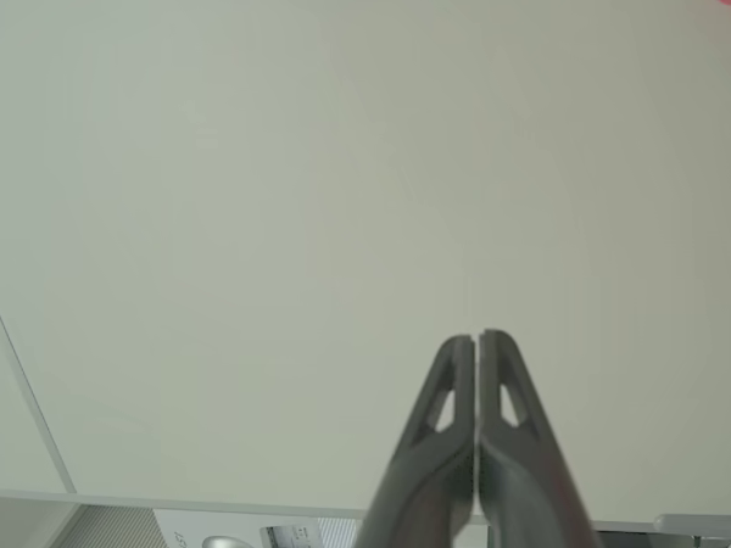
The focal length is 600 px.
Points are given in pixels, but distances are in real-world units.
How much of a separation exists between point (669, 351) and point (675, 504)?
0.311m

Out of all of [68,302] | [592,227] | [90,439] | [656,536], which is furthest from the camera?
[656,536]

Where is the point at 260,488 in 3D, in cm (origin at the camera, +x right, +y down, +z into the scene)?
(-17.2, 35.9, 102.7)

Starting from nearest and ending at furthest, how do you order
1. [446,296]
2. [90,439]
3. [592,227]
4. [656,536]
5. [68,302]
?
[592,227]
[446,296]
[68,302]
[90,439]
[656,536]

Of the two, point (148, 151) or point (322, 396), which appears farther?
point (322, 396)

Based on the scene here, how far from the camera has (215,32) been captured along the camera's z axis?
70.0 cm

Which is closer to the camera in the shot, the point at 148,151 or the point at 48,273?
the point at 148,151

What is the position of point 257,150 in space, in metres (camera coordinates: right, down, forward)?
(-0.125, -0.147, 0.755)

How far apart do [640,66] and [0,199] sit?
0.794 meters

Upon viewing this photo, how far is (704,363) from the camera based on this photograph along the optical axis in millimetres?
770

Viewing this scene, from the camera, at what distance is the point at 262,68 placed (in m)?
0.709

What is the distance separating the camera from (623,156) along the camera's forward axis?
2.199ft

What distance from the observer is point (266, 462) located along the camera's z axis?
995 mm

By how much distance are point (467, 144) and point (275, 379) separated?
0.450 meters

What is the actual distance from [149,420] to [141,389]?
6.2 centimetres

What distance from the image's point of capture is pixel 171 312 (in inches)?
34.83

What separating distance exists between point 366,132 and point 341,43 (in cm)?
9.9

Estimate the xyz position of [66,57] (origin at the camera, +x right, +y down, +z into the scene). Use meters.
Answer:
(-0.329, -0.241, 0.740)

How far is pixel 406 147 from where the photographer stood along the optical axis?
72.0 centimetres

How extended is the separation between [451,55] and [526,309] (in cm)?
33.7

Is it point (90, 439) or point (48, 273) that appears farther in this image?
point (90, 439)

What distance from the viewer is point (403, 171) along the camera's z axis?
2.404 feet

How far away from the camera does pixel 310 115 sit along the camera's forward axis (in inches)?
28.51
